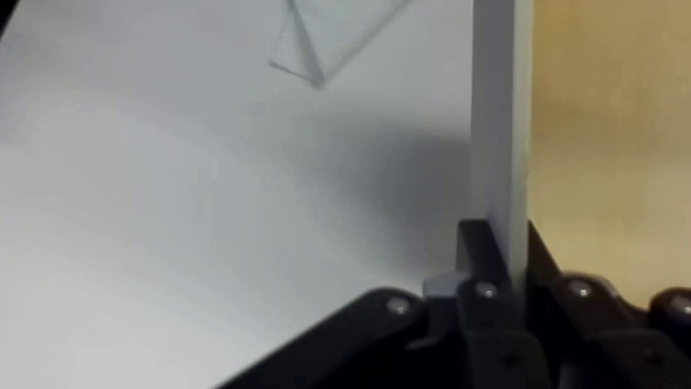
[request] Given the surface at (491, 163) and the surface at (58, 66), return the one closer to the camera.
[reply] the surface at (491, 163)
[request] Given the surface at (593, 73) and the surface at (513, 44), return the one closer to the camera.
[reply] the surface at (513, 44)
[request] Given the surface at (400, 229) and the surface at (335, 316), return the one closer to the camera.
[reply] the surface at (335, 316)
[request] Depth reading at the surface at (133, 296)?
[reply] 25.0 cm
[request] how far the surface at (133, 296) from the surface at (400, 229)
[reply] 10.8 cm
